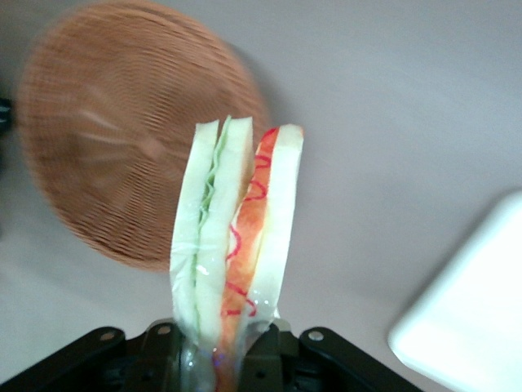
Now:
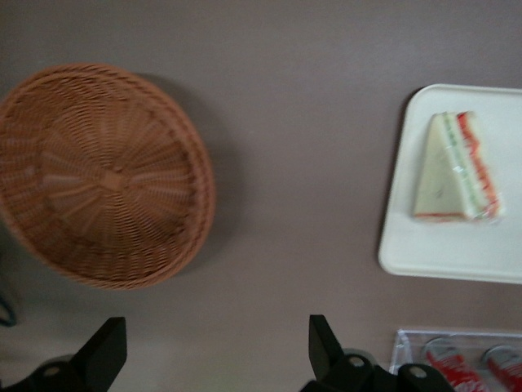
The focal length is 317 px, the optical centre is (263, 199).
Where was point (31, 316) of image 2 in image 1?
[14, 238]
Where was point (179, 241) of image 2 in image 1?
hidden
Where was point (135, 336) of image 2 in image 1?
[108, 303]
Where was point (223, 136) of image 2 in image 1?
hidden
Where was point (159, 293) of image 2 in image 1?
[150, 274]
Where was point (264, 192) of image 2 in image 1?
[303, 226]
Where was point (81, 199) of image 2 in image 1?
[111, 151]
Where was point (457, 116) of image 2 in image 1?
out of view
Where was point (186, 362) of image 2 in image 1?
hidden
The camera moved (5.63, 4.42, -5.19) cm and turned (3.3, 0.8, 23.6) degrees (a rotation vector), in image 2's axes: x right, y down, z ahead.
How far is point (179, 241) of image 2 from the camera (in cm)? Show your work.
In image 1: hidden, so can't triangulate
Depth by eye ≈ 43.7 cm
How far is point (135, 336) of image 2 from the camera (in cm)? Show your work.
In image 1: (108, 303)
Lens distortion: small
Corrected for the turn = (108, 303) rotated by (-3.3, -0.8, -23.6) degrees = (159, 380)
Shift in y = 380 - 336 = 44 px
Pixels from centre = 380 - 199 = 181 px
Depth = (focal length · move down - pixels from centre · move ahead) / shift = (317 · 4.42 - 181 · (-5.19)) / 44 = (1401.14 - (-939.39)) / 44 = 2340.53 / 44 = 53.2 cm
